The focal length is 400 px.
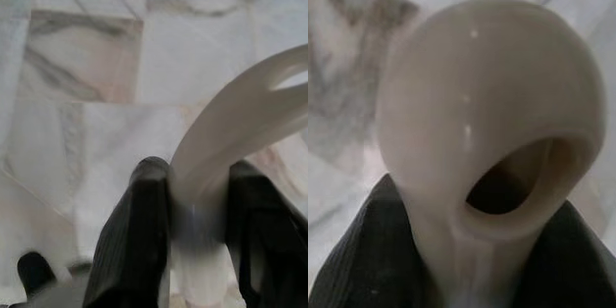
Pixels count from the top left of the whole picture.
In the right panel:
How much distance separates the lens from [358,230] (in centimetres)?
6.3

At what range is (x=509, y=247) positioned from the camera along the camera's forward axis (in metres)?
0.06

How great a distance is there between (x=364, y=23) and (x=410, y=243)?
72.4 cm

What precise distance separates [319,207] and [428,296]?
0.66 meters

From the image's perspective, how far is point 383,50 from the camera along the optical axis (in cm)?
71.3

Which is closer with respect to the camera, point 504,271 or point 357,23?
point 504,271

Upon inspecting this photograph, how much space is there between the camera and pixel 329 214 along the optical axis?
68.3 cm

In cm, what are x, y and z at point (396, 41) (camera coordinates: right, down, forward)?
(-11.7, -20.2, 71.4)

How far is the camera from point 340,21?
721 millimetres

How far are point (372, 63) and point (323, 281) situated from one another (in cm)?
69.1

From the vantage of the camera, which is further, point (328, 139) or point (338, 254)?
point (328, 139)

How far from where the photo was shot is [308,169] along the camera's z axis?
0.69 meters

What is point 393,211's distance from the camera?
0.07 meters

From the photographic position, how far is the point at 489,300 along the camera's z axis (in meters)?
0.07

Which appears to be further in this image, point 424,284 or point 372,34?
point 372,34

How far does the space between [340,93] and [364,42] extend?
0.10 m

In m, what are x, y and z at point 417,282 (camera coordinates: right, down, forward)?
(-0.007, 0.019, 0.059)
